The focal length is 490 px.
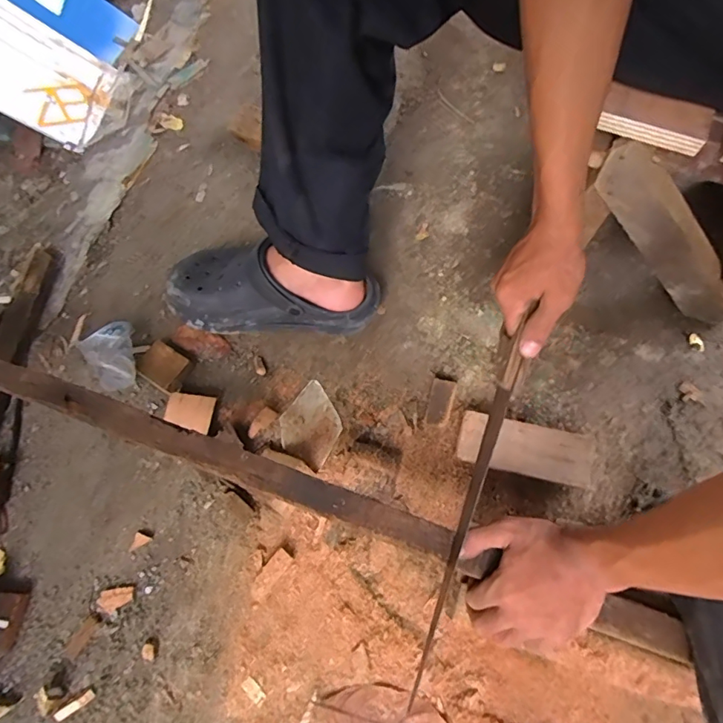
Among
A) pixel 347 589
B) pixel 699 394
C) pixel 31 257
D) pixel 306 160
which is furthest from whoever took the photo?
pixel 31 257

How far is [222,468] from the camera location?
1.597ft

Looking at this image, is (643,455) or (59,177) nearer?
(643,455)

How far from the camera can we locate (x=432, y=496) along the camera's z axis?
1.925ft

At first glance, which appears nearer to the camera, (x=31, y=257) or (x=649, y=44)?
(x=649, y=44)

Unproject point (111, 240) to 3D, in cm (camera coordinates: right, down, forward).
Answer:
(-37.4, -18.2, 73.2)

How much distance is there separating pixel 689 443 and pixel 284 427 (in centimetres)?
49.6

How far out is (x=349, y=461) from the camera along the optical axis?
599mm

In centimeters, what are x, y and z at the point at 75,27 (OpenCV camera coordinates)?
(-48.3, -56.3, 82.3)

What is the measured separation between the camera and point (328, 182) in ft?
1.639

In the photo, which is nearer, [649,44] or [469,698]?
[649,44]

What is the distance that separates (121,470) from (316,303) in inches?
12.67

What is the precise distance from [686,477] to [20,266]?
36.84 inches

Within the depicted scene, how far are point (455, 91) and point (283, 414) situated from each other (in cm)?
61.1

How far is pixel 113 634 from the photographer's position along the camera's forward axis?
0.543 meters

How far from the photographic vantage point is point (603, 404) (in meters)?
0.612

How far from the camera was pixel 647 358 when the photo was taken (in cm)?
62.7

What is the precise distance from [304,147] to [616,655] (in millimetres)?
583

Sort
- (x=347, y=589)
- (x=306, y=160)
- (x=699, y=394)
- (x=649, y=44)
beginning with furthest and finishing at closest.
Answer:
(x=699, y=394), (x=347, y=589), (x=306, y=160), (x=649, y=44)

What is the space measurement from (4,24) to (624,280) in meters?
1.008

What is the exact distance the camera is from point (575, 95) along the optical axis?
36.0 centimetres

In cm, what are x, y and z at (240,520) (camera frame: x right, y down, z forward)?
(-14.3, 18.8, 57.6)

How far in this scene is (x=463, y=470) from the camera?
594 millimetres
